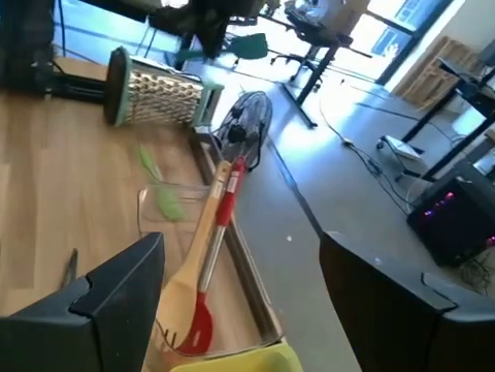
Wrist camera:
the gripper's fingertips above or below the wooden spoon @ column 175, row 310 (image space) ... above
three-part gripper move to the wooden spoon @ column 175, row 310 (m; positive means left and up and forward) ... 0.064, -0.265, 0.273
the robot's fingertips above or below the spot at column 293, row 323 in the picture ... above
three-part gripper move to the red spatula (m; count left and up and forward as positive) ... 0.038, -0.307, 0.250
